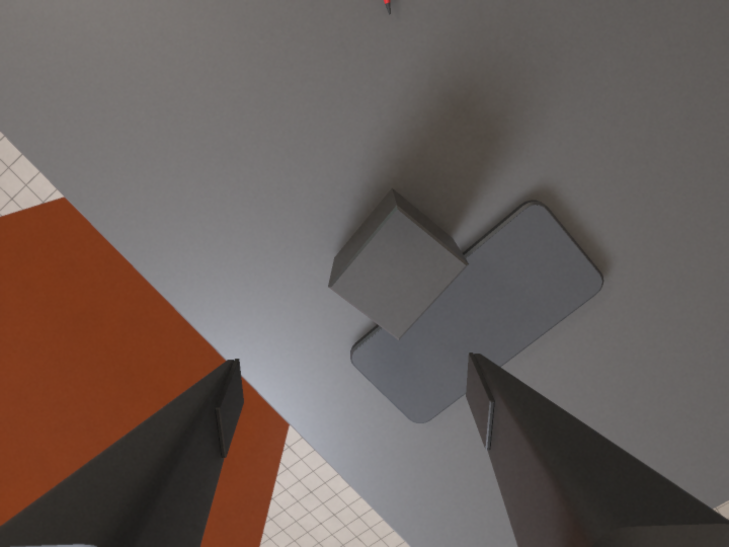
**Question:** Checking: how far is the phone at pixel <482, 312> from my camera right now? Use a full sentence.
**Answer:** The depth of the phone at pixel <482, 312> is 334 mm.

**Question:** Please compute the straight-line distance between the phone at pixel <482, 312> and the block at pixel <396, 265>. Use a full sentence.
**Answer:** Between the phone at pixel <482, 312> and the block at pixel <396, 265>, the distance is 91 mm.

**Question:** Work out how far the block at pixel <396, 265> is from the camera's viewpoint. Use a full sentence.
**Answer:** The image puts the block at pixel <396, 265> at a depth of 272 mm.

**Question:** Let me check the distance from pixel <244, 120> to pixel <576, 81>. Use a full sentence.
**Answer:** Going straight from pixel <244, 120> to pixel <576, 81> covers 195 mm.

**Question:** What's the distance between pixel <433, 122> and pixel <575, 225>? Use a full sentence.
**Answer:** The direct distance between pixel <433, 122> and pixel <575, 225> works out to 111 mm.

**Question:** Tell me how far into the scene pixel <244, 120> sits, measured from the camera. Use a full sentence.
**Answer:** Looking through the camera, pixel <244, 120> is about 305 mm away.

